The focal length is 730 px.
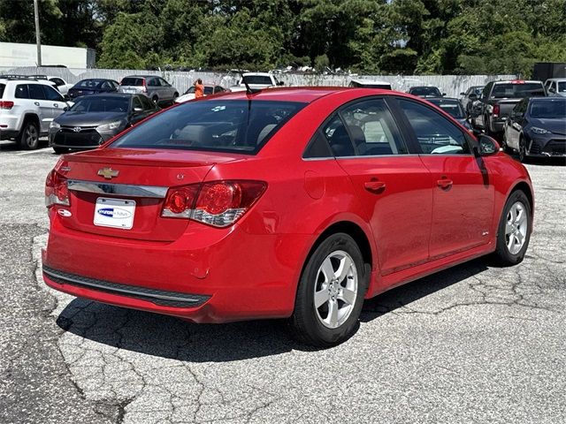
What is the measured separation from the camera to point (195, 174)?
4.02m

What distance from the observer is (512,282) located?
630 centimetres

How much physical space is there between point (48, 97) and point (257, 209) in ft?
55.1

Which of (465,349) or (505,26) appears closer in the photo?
(465,349)

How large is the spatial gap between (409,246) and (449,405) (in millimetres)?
1609

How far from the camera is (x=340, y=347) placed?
183 inches

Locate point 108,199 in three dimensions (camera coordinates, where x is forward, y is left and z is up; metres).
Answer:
(4.30, 1.03, 0.08)

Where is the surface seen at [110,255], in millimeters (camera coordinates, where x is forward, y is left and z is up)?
(4195, 994, -253)

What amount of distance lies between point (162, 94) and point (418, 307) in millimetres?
33094

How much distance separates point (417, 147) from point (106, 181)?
7.82ft

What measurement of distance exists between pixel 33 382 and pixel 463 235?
3.49 metres

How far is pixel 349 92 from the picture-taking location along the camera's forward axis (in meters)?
5.19

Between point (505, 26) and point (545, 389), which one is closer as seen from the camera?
point (545, 389)

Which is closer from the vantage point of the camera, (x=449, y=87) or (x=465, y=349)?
(x=465, y=349)

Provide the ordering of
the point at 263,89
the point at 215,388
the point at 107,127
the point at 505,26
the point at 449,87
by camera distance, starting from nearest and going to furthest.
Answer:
the point at 215,388 → the point at 263,89 → the point at 107,127 → the point at 449,87 → the point at 505,26

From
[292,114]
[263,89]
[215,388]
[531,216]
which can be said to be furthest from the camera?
[531,216]

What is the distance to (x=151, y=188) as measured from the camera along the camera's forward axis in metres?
4.10

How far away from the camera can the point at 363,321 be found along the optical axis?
519 centimetres

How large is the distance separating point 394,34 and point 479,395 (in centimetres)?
5679

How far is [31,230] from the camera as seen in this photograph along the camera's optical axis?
816 cm

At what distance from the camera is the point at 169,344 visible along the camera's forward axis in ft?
15.3

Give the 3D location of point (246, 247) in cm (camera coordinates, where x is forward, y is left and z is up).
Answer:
(403, 20, -20)

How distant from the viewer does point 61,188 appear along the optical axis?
15.1ft
